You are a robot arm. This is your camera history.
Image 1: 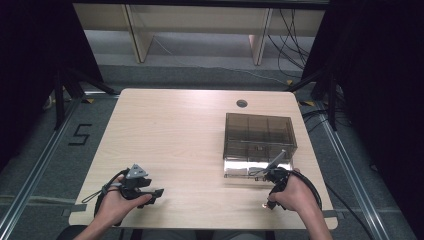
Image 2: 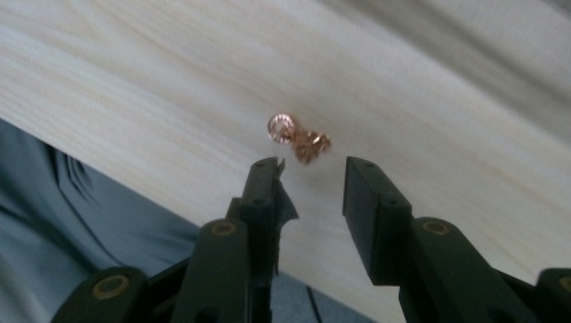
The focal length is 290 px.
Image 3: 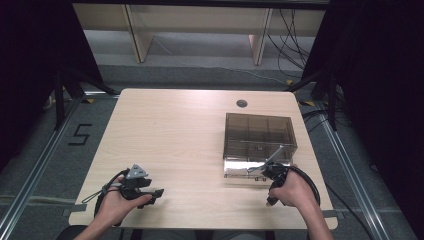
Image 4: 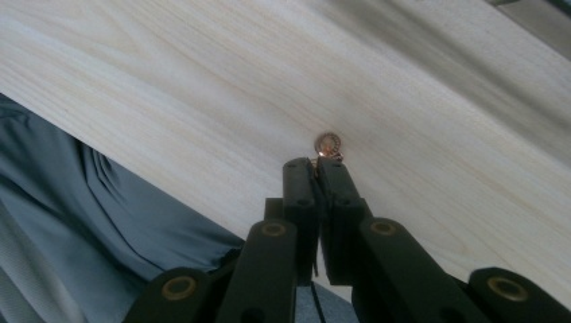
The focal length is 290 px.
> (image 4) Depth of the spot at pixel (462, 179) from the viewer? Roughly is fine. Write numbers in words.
one hundred thirty-six millimetres
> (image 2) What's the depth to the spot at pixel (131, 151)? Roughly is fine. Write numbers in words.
one hundred thirty-nine millimetres
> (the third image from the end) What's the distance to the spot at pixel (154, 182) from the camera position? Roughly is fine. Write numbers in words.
one hundred forty-three millimetres
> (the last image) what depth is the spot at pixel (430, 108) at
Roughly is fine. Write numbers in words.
one hundred twenty-seven millimetres
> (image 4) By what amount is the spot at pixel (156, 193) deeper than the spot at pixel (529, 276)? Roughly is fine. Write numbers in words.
forty-eight millimetres
